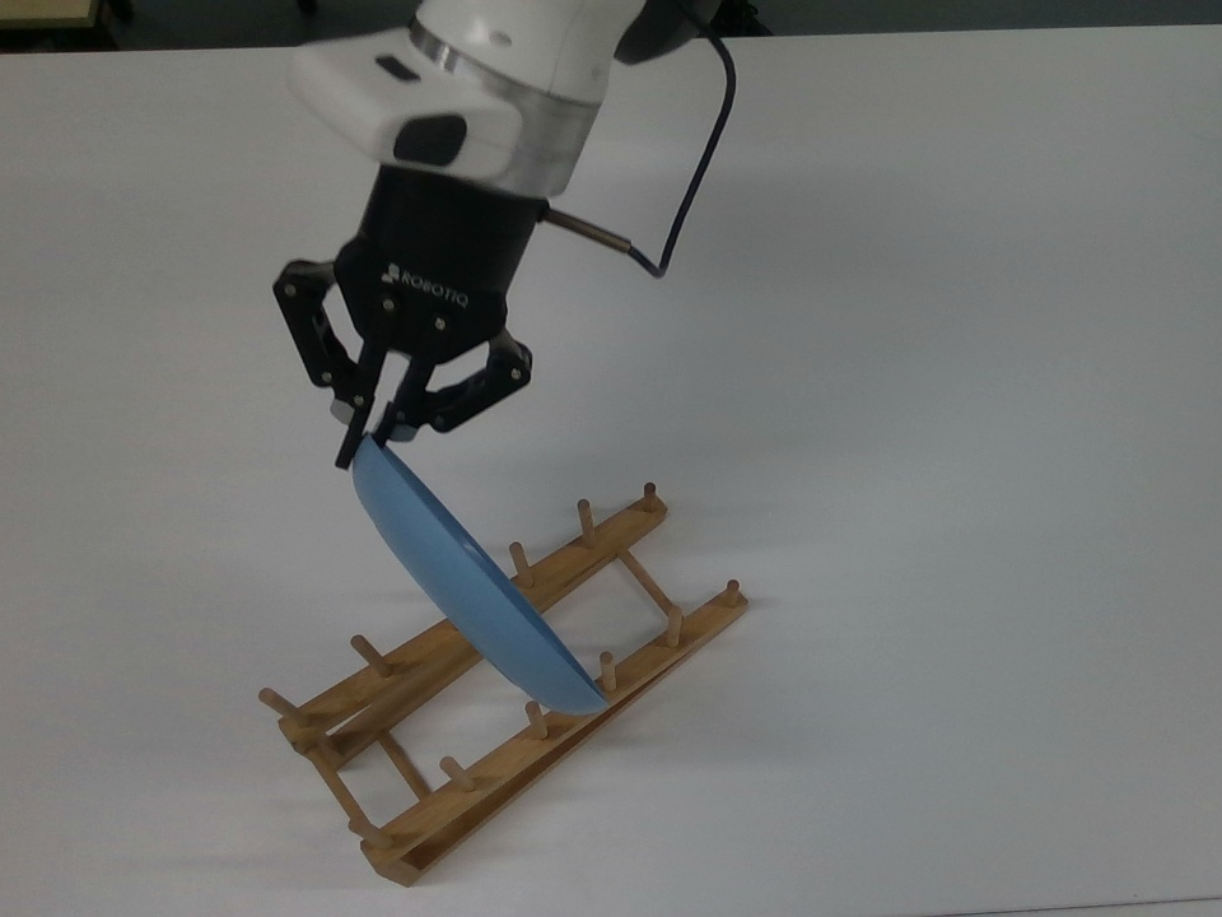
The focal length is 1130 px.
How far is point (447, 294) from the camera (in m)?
0.55
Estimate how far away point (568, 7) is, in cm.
46.2
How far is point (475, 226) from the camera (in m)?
0.51
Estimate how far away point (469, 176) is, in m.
0.50
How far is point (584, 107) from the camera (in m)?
0.49
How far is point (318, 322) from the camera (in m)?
0.55
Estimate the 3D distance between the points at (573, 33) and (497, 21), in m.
0.03
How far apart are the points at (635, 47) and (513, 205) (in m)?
0.14
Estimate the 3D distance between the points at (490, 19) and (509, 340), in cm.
16.2
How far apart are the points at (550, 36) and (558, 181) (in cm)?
6.7
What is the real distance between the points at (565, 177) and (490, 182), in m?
0.03
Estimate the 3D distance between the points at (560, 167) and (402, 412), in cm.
15.3
